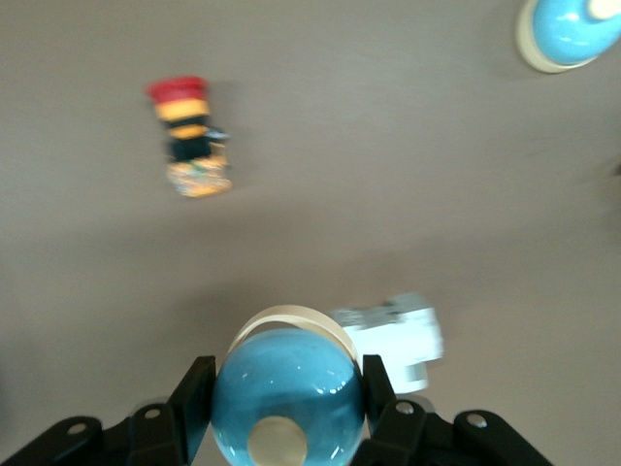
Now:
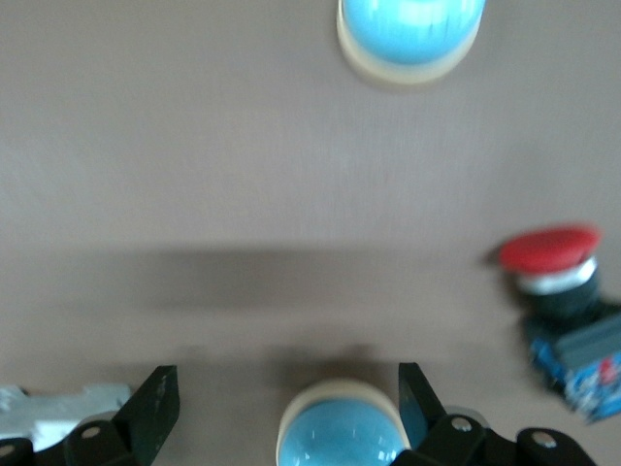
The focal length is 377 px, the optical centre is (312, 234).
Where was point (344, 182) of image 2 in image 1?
[533, 140]
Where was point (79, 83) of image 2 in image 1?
[362, 111]
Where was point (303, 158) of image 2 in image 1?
[507, 131]
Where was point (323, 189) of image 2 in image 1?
[521, 148]
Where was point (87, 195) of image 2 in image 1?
[378, 182]
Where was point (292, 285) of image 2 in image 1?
[508, 210]
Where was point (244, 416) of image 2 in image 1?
[487, 293]
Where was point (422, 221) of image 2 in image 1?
[581, 155]
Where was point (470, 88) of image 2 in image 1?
[604, 65]
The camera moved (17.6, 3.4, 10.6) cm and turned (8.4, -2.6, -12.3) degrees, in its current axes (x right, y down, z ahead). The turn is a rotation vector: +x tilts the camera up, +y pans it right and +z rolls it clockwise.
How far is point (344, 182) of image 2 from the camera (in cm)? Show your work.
Match in image 1: (533, 140)
Lens distortion: small
With the camera's turn undone = (533, 140) rotated by (-8.4, 2.6, 12.3) degrees = (562, 246)
Shift in x = 562 − 344 = 218 px
Pixels from centre = 562 − 312 = 250 px
Depth = (focal length × move right − pixels from centre × move ahead) ÷ shift = (377 × 17.6 − 250 × 10.6) ÷ 218 = (6635.2 − 2650) ÷ 218 = 3985.2 ÷ 218 = 18.3 cm
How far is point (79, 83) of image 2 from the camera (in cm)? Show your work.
Match in image 1: (362, 111)
Lens distortion: small
With the camera's turn undone = (362, 111) rotated by (-8.4, 2.6, 12.3) degrees = (396, 183)
Shift in x = 396 − 79 = 317 px
Pixels from centre = 396 − 312 = 84 px
Depth = (focal length × move right − pixels from centre × move ahead) ÷ shift = (377 × 17.6 − 84 × 10.6) ÷ 317 = (6635.2 − 890.4) ÷ 317 = 5744.8 ÷ 317 = 18.1 cm
